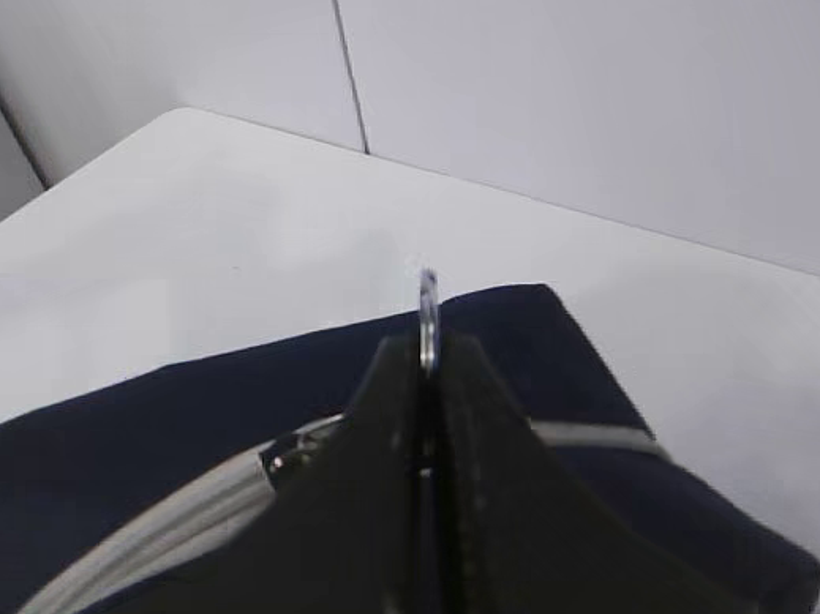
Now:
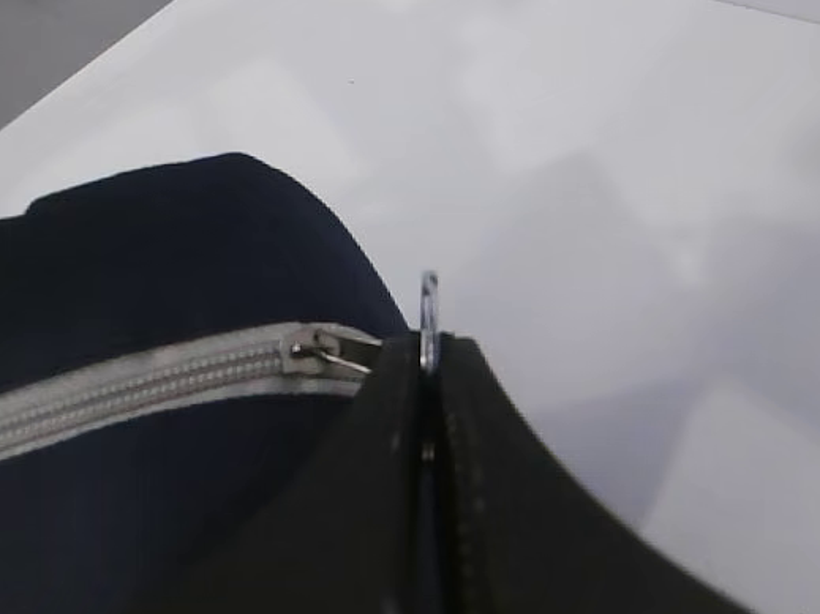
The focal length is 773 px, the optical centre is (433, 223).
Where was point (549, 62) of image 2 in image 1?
[416, 250]
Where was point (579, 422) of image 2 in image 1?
hidden
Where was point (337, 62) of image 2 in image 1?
[221, 250]
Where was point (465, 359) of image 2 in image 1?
on the gripper
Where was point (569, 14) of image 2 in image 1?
[429, 210]
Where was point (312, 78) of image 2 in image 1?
[196, 265]
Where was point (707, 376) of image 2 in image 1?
hidden
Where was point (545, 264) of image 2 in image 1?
hidden
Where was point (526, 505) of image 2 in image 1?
on the gripper
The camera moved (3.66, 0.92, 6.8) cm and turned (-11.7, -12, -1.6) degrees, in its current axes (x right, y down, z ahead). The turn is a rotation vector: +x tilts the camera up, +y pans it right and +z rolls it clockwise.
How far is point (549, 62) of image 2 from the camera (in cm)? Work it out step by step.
In image 1: (416, 250)
Lens distortion: small
With the camera's turn undone = (416, 250) rotated by (11.7, 12, 1.6) degrees = (583, 91)
Parallax in x = 583 - 549 = 34 px
Pixels from centre = 583 - 433 = 150 px
Depth = (focal length × move right - pixels from centre × move ahead) / parallax = (773 × 3.66 - 150 × 6.8) / 34 = (2829.18 - 1020) / 34 = 1809.18 / 34 = 53.2 cm
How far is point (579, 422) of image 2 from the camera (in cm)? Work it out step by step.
In image 1: hidden, so can't triangulate
Depth by eye ≈ 35.1 cm
